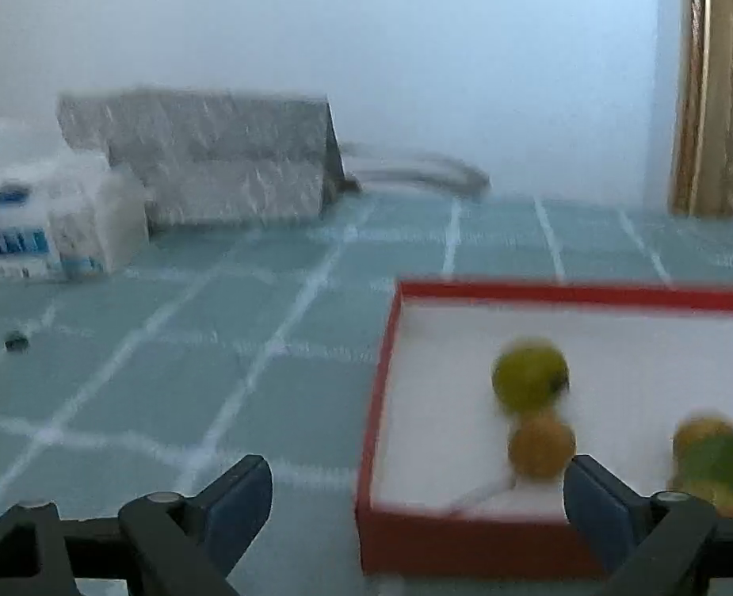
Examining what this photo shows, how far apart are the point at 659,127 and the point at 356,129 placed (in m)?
0.423

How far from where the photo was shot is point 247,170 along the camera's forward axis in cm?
54.2

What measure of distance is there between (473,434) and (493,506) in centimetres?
4.6

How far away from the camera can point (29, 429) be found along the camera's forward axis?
10.15 inches

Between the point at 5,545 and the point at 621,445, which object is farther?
the point at 621,445

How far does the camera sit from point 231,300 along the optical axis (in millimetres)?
400

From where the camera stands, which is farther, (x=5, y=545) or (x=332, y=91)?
(x=332, y=91)

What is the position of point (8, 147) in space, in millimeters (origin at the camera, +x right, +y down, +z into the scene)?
(-303, -128, 423)

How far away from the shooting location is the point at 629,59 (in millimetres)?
711

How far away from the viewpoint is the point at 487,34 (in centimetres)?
73.3

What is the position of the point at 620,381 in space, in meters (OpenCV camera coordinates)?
(0.129, 0.042, 0.280)

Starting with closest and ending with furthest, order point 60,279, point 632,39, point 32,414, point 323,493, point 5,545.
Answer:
point 5,545 → point 323,493 → point 32,414 → point 60,279 → point 632,39

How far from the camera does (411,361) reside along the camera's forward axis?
12.19 inches

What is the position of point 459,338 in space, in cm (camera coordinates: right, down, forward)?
(5.1, 2.2, 32.6)

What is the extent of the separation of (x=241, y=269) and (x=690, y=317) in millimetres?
325

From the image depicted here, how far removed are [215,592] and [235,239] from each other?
0.474 meters

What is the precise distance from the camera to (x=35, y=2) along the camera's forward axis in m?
0.799

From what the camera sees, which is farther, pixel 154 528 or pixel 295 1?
pixel 295 1

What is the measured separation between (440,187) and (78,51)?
0.631m

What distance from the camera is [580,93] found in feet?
2.429

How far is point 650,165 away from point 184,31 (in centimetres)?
70.2

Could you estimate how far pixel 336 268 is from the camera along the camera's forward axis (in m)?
0.450

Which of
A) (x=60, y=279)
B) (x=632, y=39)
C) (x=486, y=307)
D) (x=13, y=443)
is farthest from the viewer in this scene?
(x=632, y=39)
